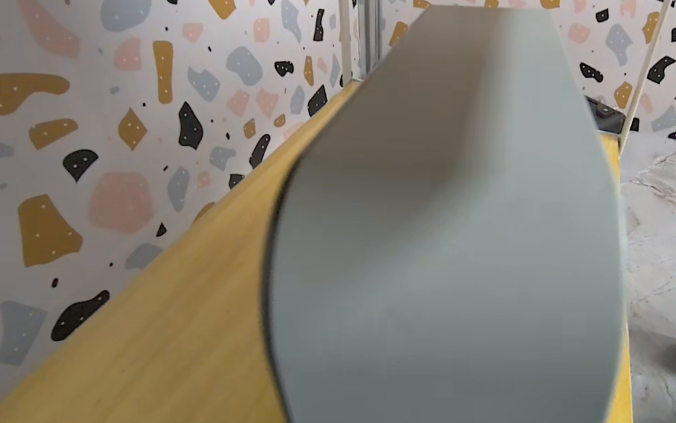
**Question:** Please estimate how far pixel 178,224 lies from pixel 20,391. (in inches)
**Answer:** ~13.1 in

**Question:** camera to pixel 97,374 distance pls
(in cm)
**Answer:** ~17.0 cm

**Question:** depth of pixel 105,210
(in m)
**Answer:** ~0.417 m

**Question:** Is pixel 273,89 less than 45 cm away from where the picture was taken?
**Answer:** no

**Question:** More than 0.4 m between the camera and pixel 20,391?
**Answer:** no

